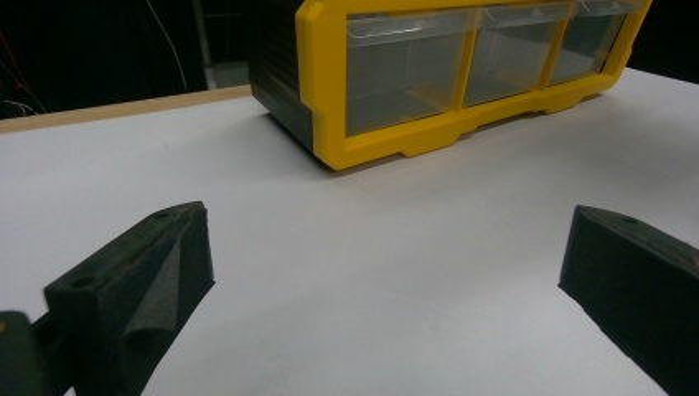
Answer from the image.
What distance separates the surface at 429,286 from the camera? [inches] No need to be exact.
7 inches.

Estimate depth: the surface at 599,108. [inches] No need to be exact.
Roughly 15 inches from the viewpoint.

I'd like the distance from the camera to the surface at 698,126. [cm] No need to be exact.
That's 35 centimeters.

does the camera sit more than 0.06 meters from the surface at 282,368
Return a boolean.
True

